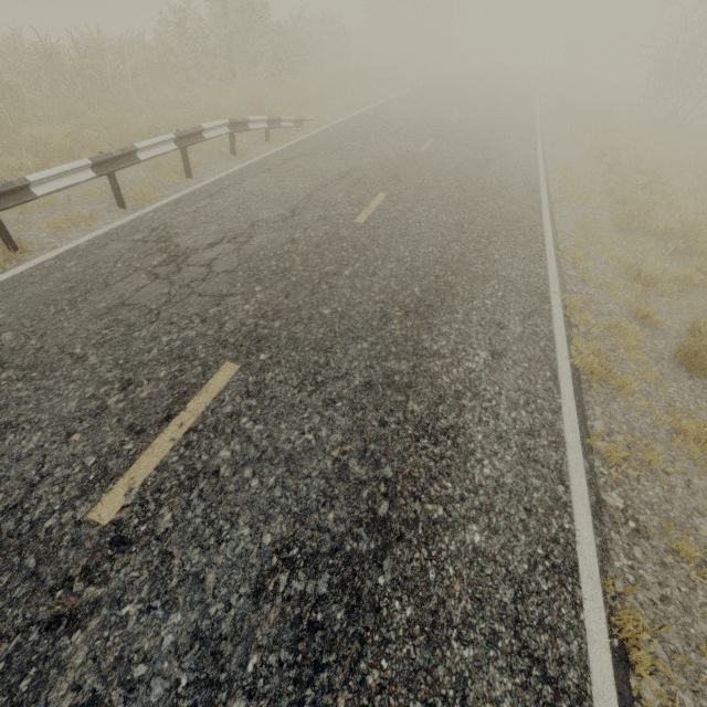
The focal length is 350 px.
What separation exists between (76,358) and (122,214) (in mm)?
4066

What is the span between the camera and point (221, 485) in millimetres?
2871

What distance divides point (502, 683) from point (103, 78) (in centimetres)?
1704

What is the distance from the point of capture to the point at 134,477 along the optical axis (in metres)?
2.84

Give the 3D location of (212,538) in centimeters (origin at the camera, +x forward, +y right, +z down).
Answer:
(259, -103, 136)

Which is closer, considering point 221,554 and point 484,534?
point 221,554

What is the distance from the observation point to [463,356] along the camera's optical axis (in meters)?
4.37

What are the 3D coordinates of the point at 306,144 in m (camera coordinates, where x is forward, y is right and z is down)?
(10.40, -1.38, -6.16)

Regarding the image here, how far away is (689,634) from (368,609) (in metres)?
2.52

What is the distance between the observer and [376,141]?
11047 millimetres

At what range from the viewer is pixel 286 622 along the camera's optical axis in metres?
2.29

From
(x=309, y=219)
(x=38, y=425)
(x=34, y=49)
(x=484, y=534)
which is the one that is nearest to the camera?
(x=484, y=534)

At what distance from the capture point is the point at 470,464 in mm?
3309

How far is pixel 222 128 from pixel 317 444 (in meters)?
8.52

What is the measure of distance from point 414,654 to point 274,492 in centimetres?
145

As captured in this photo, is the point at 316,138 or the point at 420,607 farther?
the point at 316,138

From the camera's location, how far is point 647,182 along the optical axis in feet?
36.1

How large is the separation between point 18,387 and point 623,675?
17.9 ft

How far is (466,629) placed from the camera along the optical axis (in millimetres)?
2408

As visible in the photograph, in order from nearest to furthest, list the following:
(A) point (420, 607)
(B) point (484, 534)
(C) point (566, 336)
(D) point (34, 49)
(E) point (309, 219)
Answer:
(A) point (420, 607) → (B) point (484, 534) → (C) point (566, 336) → (E) point (309, 219) → (D) point (34, 49)

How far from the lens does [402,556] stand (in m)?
2.67

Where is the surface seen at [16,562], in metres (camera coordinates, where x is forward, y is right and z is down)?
(2.36, -2.25, 1.40)
